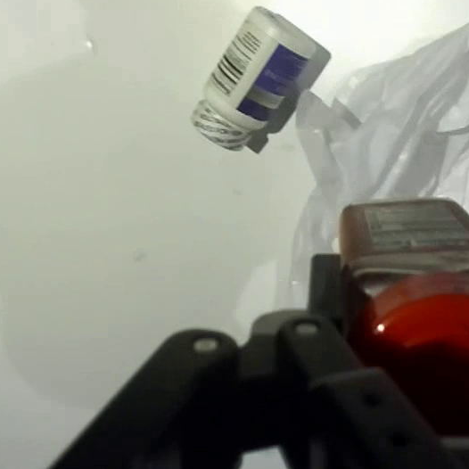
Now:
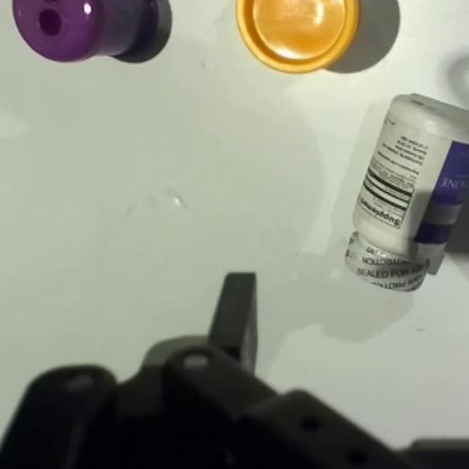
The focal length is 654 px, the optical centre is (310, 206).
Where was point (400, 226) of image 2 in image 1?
[230, 95]
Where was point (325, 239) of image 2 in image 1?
[190, 106]
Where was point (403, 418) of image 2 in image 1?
[211, 260]
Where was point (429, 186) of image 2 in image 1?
[256, 72]
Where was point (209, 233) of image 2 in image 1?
[109, 78]
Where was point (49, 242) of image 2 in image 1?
out of view
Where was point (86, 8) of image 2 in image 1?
out of view
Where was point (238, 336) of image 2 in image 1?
on the gripper
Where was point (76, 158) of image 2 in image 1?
out of view
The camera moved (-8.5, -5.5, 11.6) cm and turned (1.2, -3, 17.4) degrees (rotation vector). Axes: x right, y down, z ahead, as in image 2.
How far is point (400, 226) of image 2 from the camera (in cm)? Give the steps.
Same point in image 1: (230, 95)
Lens distortion: small
With the camera's turn undone = (230, 95) rotated by (-1.2, 3, -17.4) degrees = (237, 133)
Parallax in x = 237 - 400 = -163 px
Pixels from centre = 237 - 310 = -73 px
Depth = (focal length * move right - pixels from centre * move ahead) / parallax = (654 * (-8.5) - (-73) * 11.6) / (-163) = (-5559 - (-846.8)) / (-163) = -4712.2 / (-163) = 28.9 cm
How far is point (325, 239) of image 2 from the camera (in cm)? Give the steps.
Same point in image 1: (190, 106)
Lens distortion: small
With the camera's turn undone = (190, 106) rotated by (-1.2, 3, -17.4) degrees = (203, 155)
Parallax in x = 203 - 325 = -122 px
Pixels from centre = 203 - 310 = -107 px
Depth = (focal length * move right - pixels from centre * move ahead) / parallax = (654 * (-8.5) - (-107) * 11.6) / (-122) = (-5559 - (-1241.2)) / (-122) = -4317.8 / (-122) = 35.4 cm
